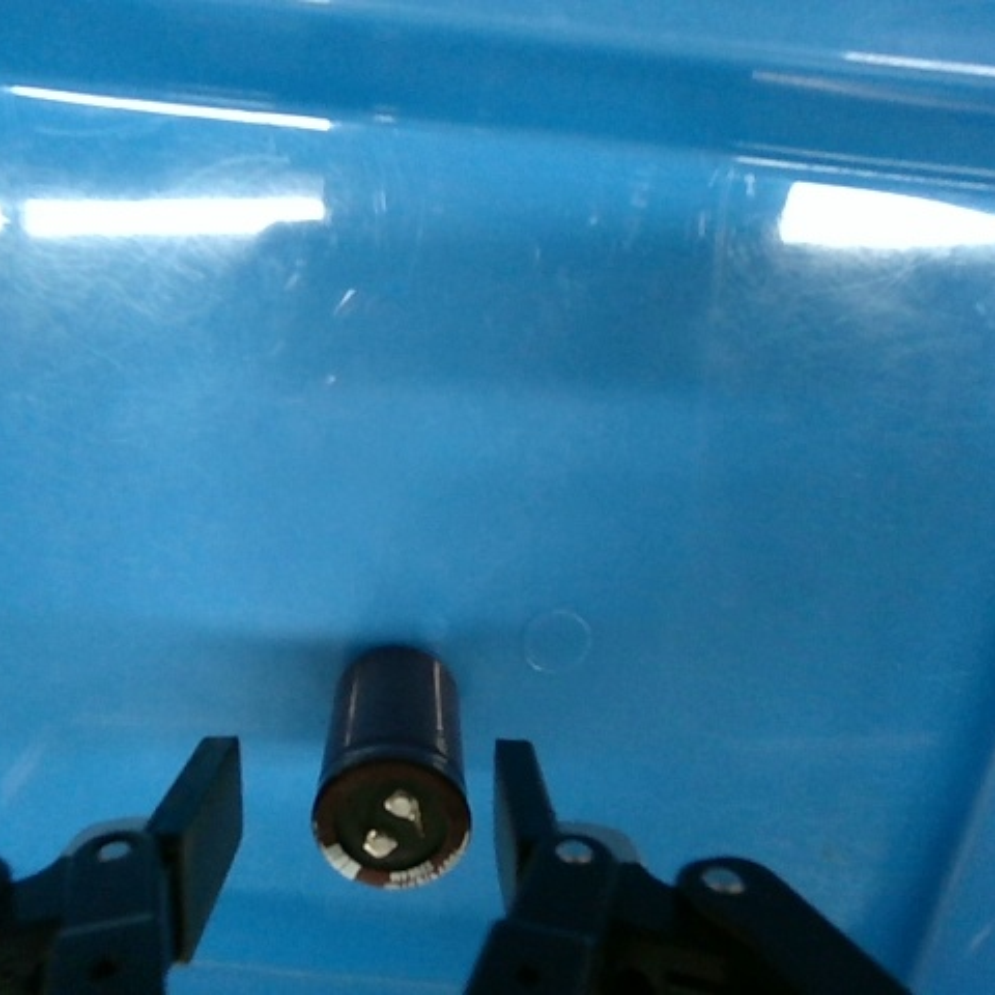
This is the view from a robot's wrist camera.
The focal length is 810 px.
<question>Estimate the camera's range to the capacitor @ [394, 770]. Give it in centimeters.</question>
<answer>14.9 centimeters</answer>
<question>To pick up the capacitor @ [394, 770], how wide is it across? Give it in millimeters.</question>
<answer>28 millimeters</answer>
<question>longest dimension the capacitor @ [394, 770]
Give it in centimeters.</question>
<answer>5.3 centimeters</answer>
